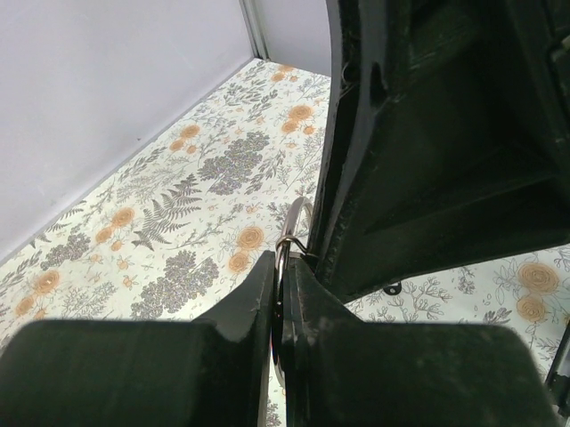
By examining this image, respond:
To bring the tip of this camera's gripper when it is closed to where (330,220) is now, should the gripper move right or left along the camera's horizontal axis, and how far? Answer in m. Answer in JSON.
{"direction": "right", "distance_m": 0.017}

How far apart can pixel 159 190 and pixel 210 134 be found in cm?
14.9

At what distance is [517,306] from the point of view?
37.3 centimetres

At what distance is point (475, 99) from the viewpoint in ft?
0.26

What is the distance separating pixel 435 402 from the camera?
29 mm

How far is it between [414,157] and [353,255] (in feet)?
0.12

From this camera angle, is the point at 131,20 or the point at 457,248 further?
the point at 131,20

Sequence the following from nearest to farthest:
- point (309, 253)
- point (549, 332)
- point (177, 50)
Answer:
point (309, 253)
point (549, 332)
point (177, 50)

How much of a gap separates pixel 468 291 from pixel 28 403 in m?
0.44

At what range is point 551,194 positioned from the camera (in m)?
0.09

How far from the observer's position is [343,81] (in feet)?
0.31

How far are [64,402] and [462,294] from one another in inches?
16.93

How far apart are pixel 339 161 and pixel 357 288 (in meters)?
0.04

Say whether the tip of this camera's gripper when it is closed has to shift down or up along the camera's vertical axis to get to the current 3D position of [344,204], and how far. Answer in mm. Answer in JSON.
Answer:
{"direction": "up", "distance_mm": 22}

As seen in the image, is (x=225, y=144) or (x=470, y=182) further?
(x=225, y=144)

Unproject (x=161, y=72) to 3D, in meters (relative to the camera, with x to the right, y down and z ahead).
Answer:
(-0.247, -0.287, 0.678)

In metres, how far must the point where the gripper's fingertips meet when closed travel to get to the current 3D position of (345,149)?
0.06

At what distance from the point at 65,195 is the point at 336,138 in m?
0.68

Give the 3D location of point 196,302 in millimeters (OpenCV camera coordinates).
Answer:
(-120, 111, 456)

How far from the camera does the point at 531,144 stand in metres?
0.08

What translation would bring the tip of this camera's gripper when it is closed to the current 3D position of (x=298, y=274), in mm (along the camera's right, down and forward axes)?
(8, 0, -35)

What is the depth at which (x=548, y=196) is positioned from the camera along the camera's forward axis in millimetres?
90

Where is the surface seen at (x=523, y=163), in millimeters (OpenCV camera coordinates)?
(56, -13, 82)

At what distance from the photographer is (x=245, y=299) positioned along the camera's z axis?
9.2cm

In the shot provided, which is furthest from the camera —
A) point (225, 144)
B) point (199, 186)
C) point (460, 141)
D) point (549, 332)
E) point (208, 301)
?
point (225, 144)

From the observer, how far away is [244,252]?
1.597 feet

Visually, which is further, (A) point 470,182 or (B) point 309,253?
(B) point 309,253
